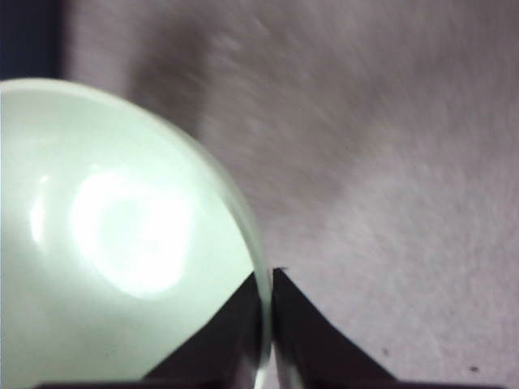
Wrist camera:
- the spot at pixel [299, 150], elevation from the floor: 0.0 cm
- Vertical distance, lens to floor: 20.8 cm
